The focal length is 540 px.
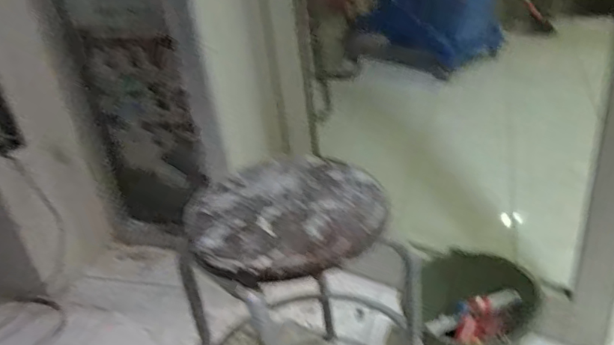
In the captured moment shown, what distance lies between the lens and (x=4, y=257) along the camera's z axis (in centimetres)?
132.9

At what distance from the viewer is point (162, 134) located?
4.619 ft

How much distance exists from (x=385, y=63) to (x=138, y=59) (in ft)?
4.12

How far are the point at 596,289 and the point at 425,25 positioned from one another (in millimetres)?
1602

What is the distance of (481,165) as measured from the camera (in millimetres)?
1616

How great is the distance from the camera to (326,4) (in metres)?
2.12

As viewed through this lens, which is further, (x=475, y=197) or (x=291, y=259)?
(x=475, y=197)

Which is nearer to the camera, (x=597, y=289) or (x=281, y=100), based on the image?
(x=597, y=289)

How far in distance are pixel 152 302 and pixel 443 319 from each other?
2.171 ft

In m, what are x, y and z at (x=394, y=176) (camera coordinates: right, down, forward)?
(0.287, 0.014, 1.711)

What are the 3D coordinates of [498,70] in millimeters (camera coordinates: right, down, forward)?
(861, -456, 2349)

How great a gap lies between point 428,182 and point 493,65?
965 millimetres

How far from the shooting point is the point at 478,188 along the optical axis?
1632 mm

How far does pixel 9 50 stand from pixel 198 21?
0.48 meters

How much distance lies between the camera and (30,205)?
4.087 feet

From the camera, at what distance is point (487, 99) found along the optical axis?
7.267ft

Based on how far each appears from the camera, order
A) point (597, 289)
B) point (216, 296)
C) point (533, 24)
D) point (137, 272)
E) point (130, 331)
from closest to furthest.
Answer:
1. point (597, 289)
2. point (216, 296)
3. point (130, 331)
4. point (137, 272)
5. point (533, 24)

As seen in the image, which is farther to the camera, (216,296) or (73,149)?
(73,149)

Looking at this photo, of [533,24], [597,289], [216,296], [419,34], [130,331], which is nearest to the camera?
[597,289]

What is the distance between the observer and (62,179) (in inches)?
52.85

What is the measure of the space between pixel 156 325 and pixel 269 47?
2.124ft

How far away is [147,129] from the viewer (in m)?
1.40

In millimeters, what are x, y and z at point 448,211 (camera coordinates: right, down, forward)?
(454, 124, 1679)
